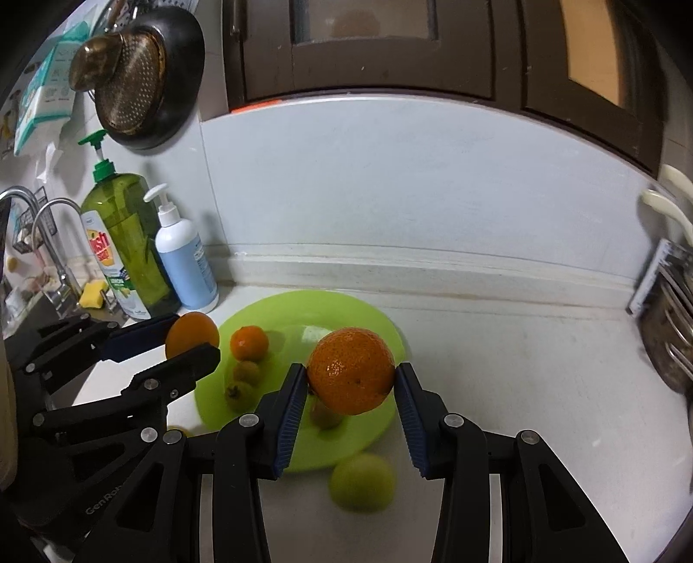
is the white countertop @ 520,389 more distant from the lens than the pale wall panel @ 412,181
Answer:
No
